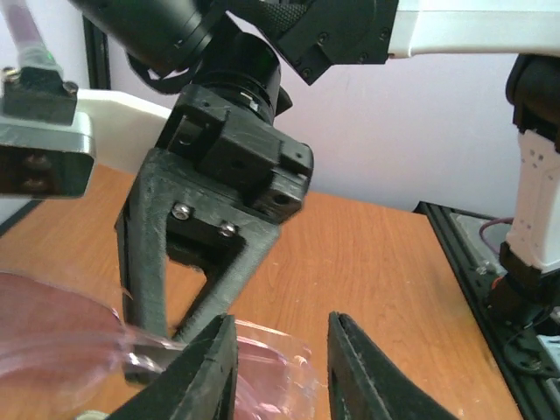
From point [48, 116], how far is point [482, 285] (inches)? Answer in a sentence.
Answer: Between point [48, 116] and point [482, 285], the distance is 25.5 inches.
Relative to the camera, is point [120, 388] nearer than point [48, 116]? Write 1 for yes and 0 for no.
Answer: 0
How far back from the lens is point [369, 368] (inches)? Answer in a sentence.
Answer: In this image, the depth of point [369, 368] is roughly 2.5 inches.
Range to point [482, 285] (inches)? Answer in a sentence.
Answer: From the lens, point [482, 285] is about 22.7 inches away.
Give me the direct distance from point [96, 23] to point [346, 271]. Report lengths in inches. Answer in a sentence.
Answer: The distance from point [96, 23] to point [346, 271] is 18.6 inches.
